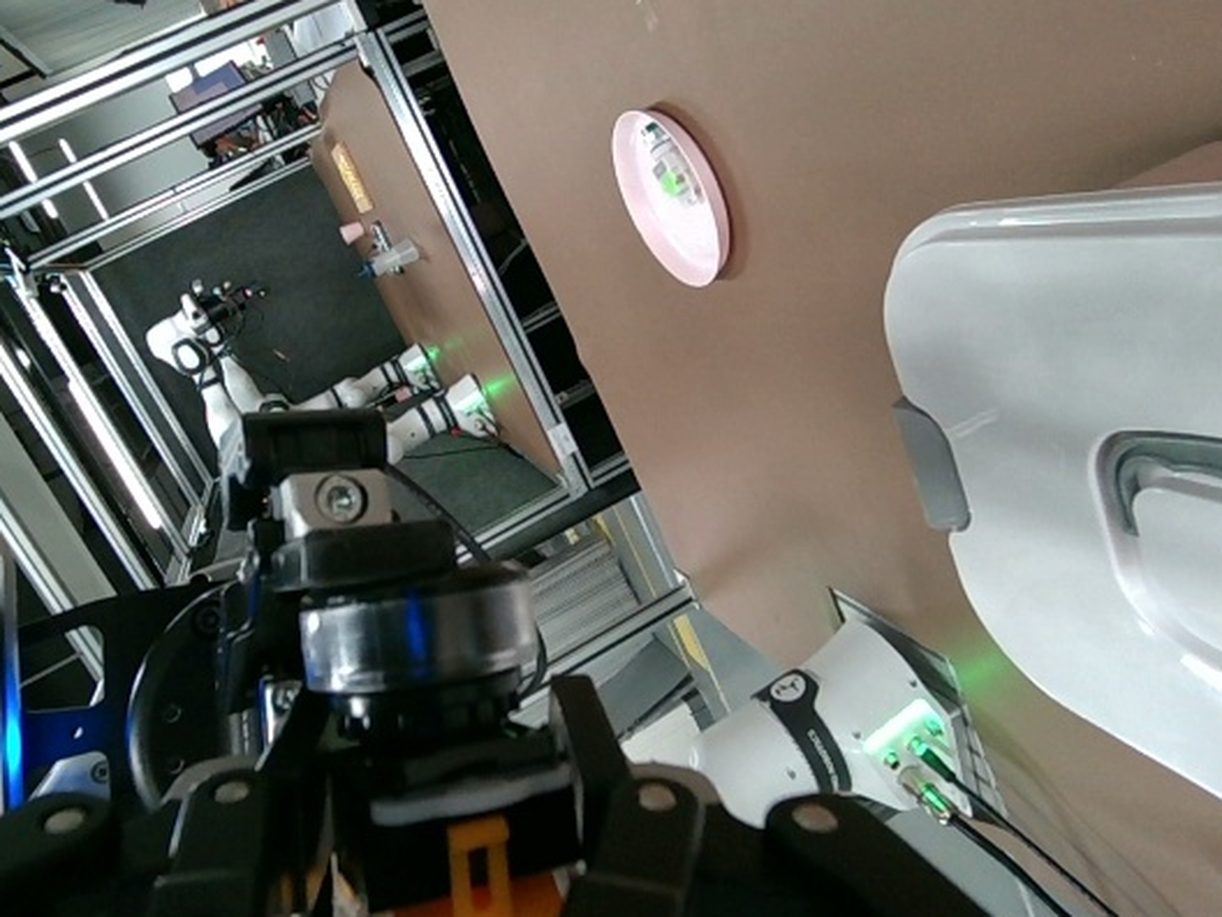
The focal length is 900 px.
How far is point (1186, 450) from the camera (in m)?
0.278
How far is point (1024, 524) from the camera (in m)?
0.367
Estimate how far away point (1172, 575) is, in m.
0.306
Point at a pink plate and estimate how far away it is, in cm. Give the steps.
Location: (665, 179)
Opposite edges: (636, 111), (710, 283)
Span in the image = √((710 - 636)² + (283 - 111)²) = 187 px
Actual span ≈ 17.9 cm
Depth = focal length · actual span / span in the image = 900 · 17.9 / 187 = 86.1 cm
